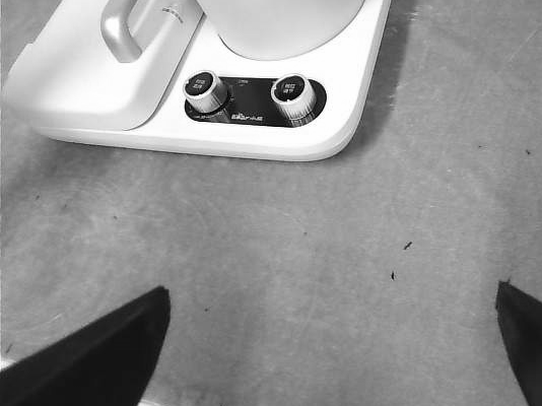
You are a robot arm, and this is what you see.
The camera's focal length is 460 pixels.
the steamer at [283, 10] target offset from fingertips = 4.0 centimetres left, 7.3 centimetres up, 29.1 centimetres forward.
